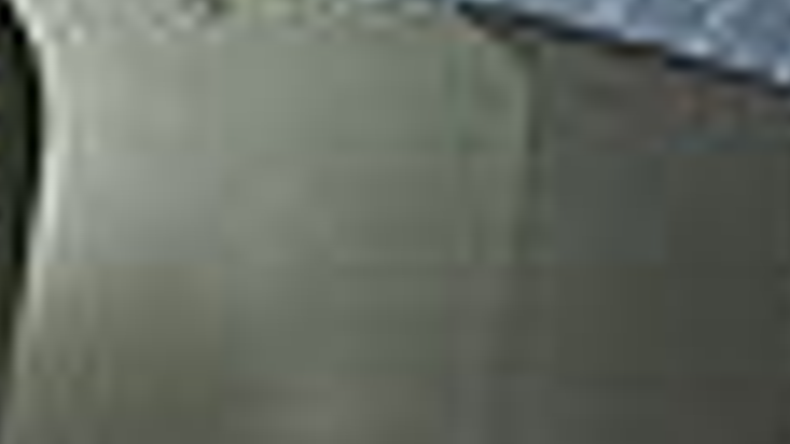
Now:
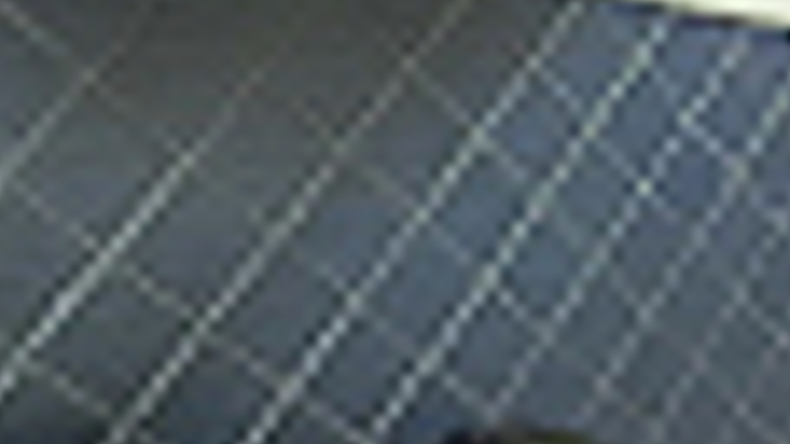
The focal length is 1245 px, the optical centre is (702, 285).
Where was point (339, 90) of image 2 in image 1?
out of view
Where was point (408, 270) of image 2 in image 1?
out of view
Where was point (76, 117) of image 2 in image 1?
out of view
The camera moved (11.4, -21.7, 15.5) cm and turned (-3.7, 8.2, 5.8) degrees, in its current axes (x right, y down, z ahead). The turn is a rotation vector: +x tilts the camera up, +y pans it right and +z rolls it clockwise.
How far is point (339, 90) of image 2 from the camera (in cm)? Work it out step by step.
Match in image 1: out of view, so can't triangulate
Estimated depth ≈ 60.3 cm
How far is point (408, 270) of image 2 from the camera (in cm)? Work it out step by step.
Match in image 1: out of view, so can't triangulate
Estimated depth ≈ 63.8 cm
